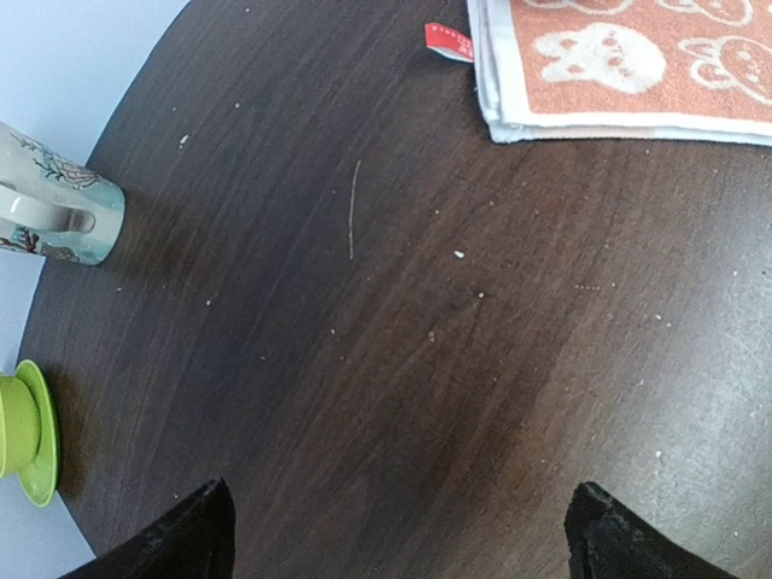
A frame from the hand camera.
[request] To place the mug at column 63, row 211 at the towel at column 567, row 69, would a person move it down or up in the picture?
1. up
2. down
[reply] 1. up
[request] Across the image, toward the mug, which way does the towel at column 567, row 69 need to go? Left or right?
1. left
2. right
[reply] 1. left
